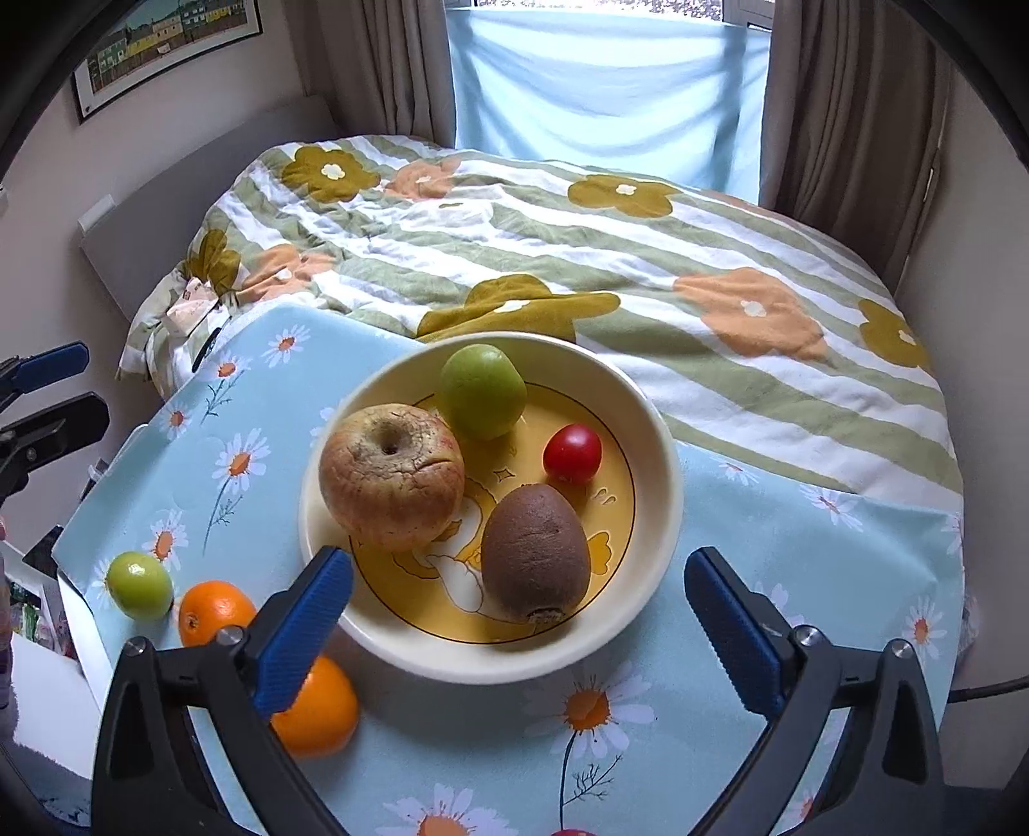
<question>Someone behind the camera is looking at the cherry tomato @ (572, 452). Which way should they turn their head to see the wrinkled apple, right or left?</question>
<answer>Left.</answer>
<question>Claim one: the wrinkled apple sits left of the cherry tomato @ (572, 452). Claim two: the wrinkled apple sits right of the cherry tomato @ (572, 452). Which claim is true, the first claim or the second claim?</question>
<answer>The first claim.</answer>
